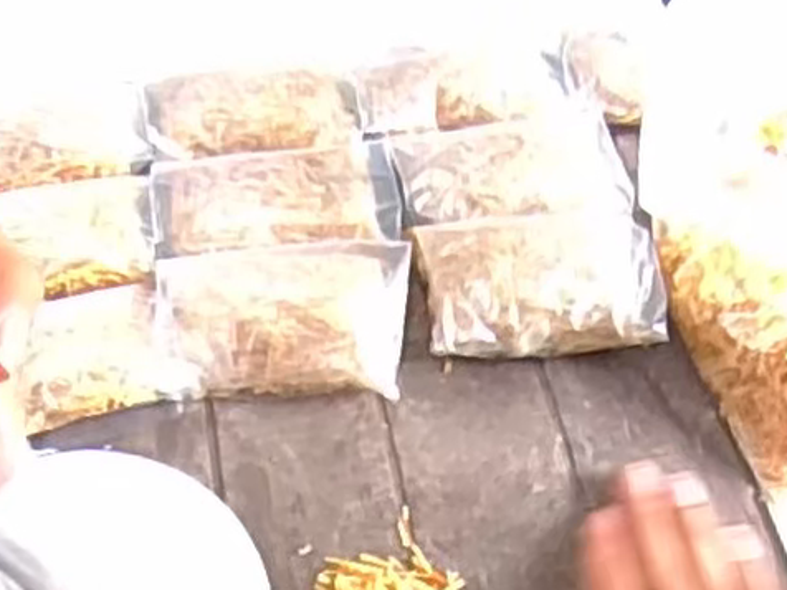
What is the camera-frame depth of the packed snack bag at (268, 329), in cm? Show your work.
Edges: (155, 320), (404, 320)
Actual size across the view ≈ 9.8 cm
Size in the image = 404 − 155 = 249 px
Focal length ≈ 1140 px
Depth = focal length × actual size ÷ size in the image = 1140 × 9.8 ÷ 249 = 44.9 cm
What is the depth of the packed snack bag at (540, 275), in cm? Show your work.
Edges: (427, 298), (661, 273)
Actual size across the view ≈ 9.5 cm
Size in the image = √((661 − 427)² + (298 − 273)²) = 235 px
Depth = focal length × actual size ÷ size in the image = 1140 × 9.5 ÷ 235 = 46.1 cm
